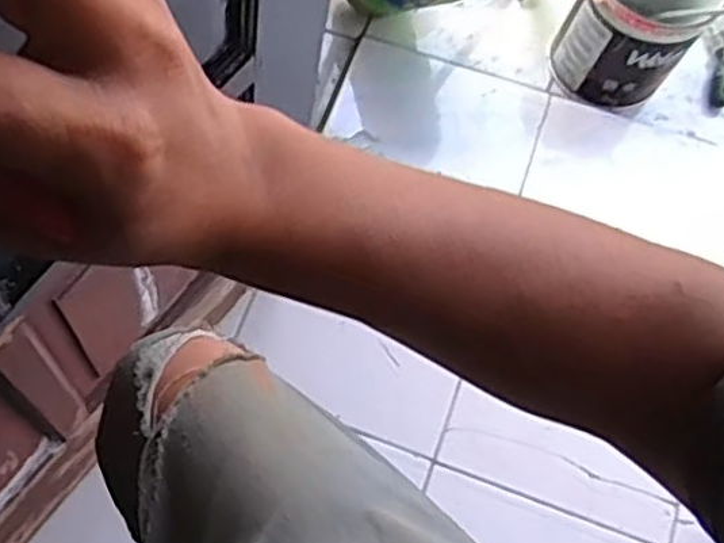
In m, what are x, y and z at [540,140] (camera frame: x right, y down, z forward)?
(0.262, -0.197, 1.340)

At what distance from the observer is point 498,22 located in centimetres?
138.8

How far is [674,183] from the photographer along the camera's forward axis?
1.347 metres

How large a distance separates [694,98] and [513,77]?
0.269m

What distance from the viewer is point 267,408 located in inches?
19.97

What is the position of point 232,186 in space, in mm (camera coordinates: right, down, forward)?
(-38, -24, 229)

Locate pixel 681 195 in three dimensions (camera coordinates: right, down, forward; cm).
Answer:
(47.4, -10.9, 136.3)

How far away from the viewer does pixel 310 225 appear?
248mm

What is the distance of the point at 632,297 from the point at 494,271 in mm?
47

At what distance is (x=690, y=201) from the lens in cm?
137.5

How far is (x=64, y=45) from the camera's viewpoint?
0.166m

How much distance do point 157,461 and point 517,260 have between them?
0.304 m

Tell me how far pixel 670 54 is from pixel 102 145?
119.3 centimetres

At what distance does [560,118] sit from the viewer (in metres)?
1.300

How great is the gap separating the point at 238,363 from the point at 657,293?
1.008ft

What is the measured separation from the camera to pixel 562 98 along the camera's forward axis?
1.292 m

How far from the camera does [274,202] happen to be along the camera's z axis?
0.240 meters
